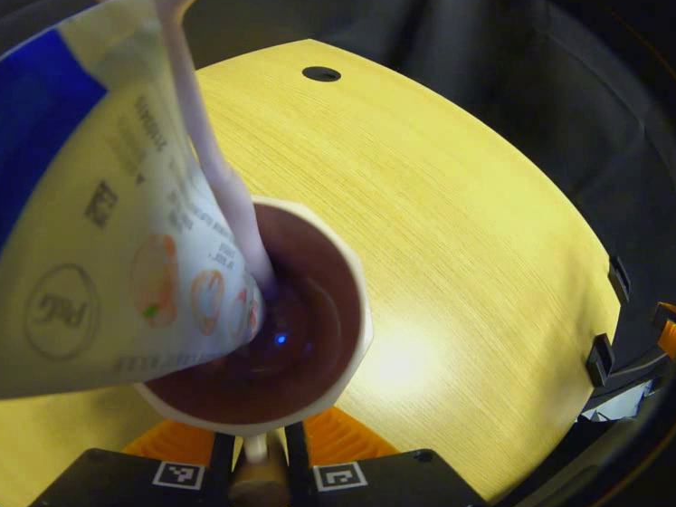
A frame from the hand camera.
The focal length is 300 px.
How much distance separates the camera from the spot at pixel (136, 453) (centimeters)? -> about 5.6cm
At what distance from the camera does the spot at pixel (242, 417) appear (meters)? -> about 0.074m
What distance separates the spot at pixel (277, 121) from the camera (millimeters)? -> about 272mm
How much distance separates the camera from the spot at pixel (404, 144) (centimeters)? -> about 30.1cm
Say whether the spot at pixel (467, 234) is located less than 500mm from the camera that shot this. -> yes
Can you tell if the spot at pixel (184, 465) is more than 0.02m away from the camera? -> yes
